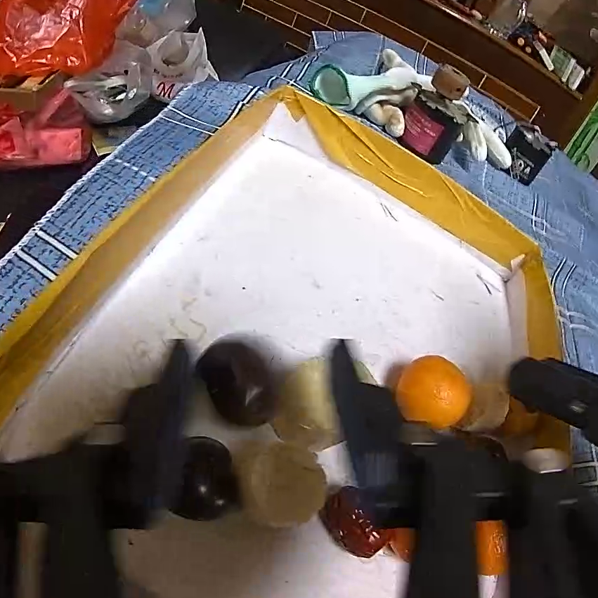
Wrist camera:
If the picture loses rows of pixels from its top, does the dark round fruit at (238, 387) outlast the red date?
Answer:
no
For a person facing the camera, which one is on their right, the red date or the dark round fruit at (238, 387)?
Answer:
the dark round fruit
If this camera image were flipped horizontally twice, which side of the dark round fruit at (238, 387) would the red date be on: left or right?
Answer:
right
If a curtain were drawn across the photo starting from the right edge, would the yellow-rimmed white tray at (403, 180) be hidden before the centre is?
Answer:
yes
